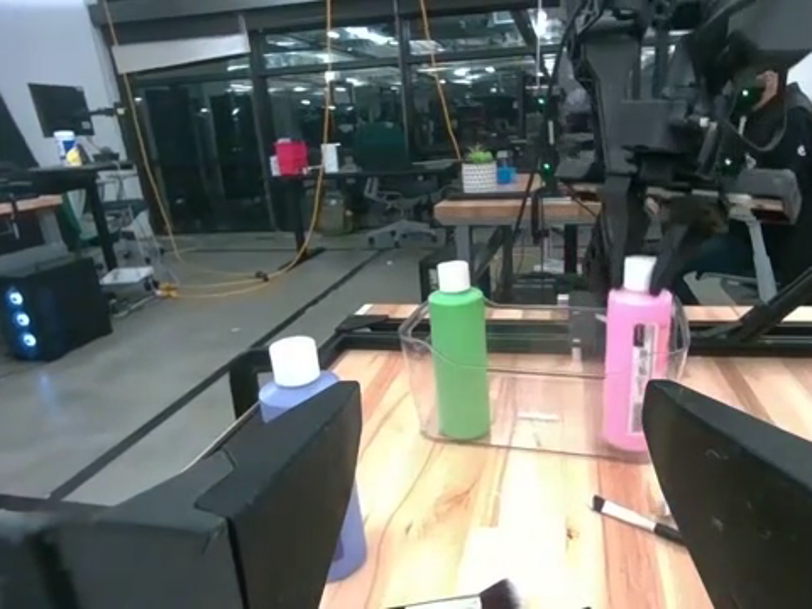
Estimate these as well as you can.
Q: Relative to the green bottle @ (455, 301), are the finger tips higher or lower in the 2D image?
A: Lower
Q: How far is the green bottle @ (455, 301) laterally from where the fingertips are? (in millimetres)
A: Left: 17 mm
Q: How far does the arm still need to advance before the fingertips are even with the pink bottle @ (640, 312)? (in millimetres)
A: 303 mm
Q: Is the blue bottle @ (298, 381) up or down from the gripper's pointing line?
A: Down
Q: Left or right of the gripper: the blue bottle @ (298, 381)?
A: Left
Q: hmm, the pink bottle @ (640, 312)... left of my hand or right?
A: Right
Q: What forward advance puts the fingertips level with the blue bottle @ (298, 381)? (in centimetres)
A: 19.5 cm
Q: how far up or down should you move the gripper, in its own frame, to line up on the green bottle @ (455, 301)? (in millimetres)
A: Down: 98 mm
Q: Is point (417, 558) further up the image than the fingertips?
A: No
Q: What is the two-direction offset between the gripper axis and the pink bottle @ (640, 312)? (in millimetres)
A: Right: 127 mm; down: 91 mm
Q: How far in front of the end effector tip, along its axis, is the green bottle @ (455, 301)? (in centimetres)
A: 34.5 cm
